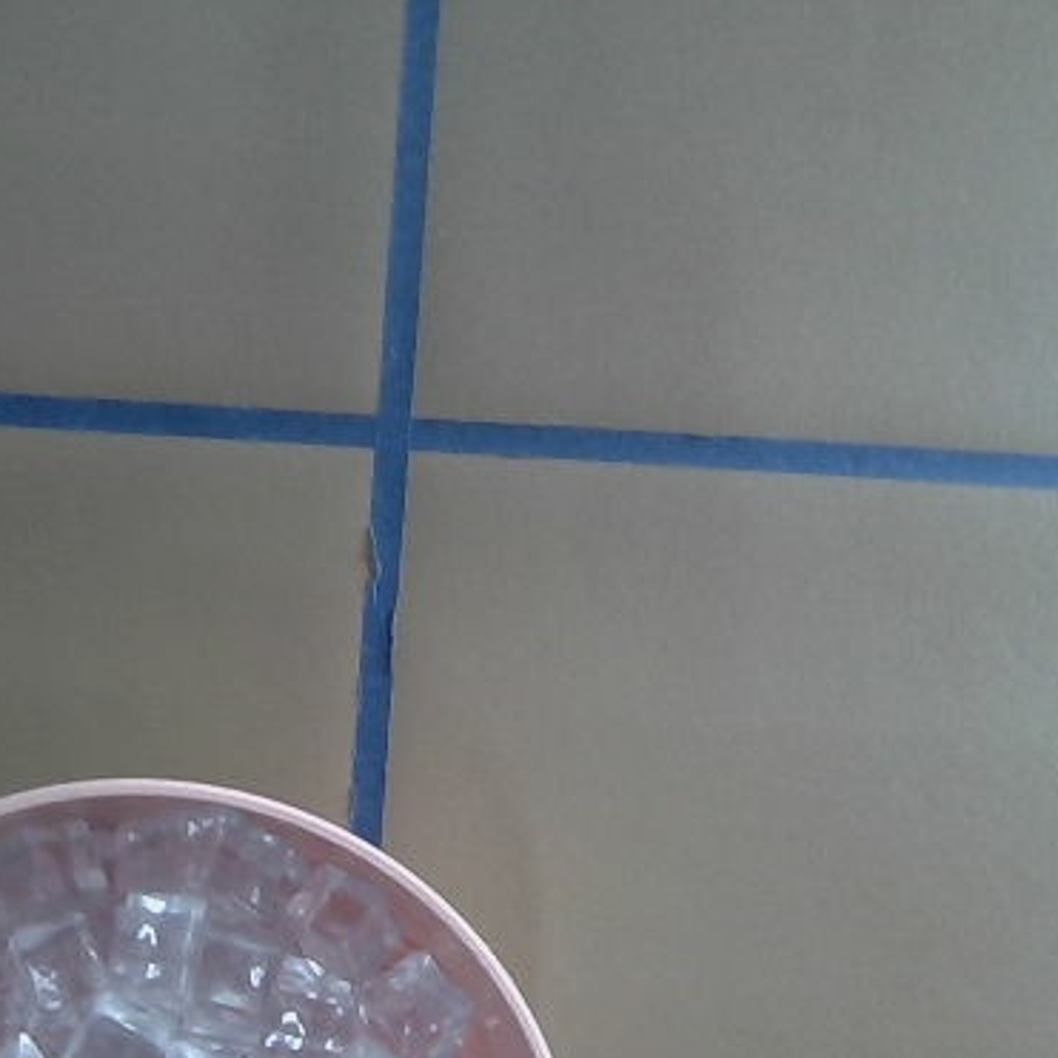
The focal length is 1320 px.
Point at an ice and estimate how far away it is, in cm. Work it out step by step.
Pixel: (414, 1008)
Endpoints: (385, 973), (455, 1056)
Size in pixels = sqrt((455 - 385)^2 + (1056 - 973)^2) = 109 px
True size ≈ 2.8 cm
Distance from the camera = focal length * true size / size in pixels = 1320 * 2.8 / 109 = 33.9 cm
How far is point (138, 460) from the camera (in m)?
0.39
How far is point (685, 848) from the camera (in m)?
0.39
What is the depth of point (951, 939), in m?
0.40
